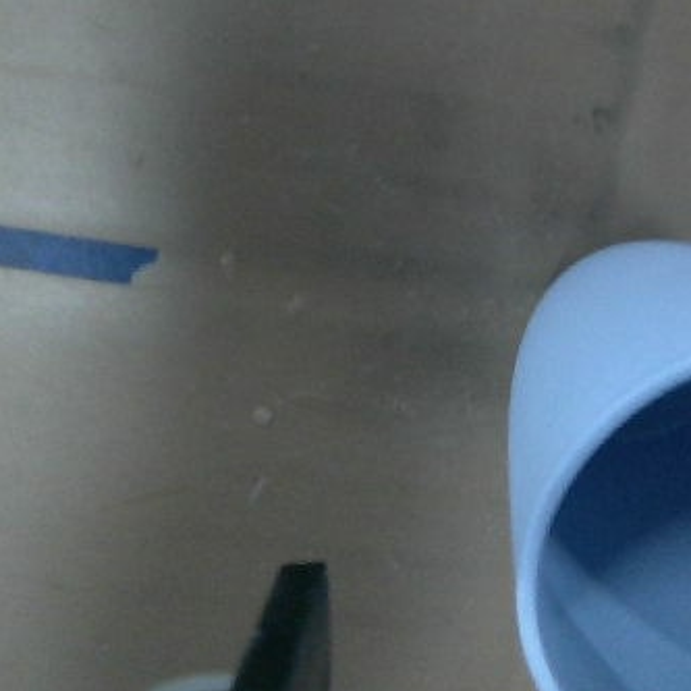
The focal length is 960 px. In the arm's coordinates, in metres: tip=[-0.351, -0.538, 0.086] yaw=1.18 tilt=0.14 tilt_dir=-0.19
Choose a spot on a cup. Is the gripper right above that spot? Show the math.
Cup: pixel (627, 349)
Spot straight below the gripper: (540, 593)
Gap right in the picture ~ 0.013 m
Gap up in the picture ~ 0.043 m
Picture right, in the arm's axes = (cos(yaw), sin(yaw)) = (cos(1.18), sin(1.18)) = (0.381, 0.925)
Picture up, in the arm's axes = (-sin(yaw), cos(yaw)) = (-0.925, 0.381)
Move = gap right * picture right + gap up * picture up = 0.013 * (0.381, 0.925) + 0.043 * (-0.925, 0.381) = (-0.035, 0.028) m
New position = tip + move = (-0.351, -0.538) + (-0.035, 0.028) = (-0.386, -0.510) m
Length of the move = sqrt((-0.035)**2 + 0.028**2) = 0.045 m
Lined up (within 0.02 m)? 0.045 >= 0.02, so no
